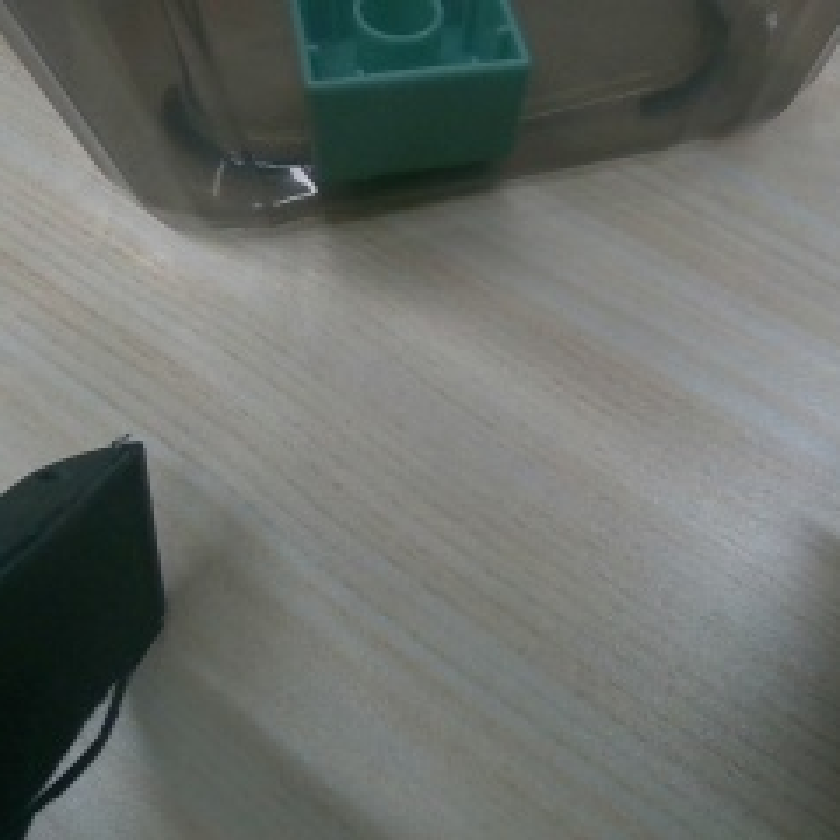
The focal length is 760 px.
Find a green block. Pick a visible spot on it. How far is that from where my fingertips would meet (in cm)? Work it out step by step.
Where the fingertips would meet: pixel (517, 464), depth ~ 11.2 cm
Green block: pixel (414, 61), depth ~ 10.8 cm
Forward = object depth - fingertip depth = 10.8 - 11.2 = -0.4 cm
Right of the fingertips ~ -1.5 cm
Down from the fingertips ~ -5.8 cm
Total distance = sqrt(forward**2 + right**2 + down**2) = sqrt((-0.4)**2 + (-1.5)**2 + (-5.8)**2) = 6.0 cm
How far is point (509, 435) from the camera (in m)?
0.108
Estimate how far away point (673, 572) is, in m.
0.099
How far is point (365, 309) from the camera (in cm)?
11.8
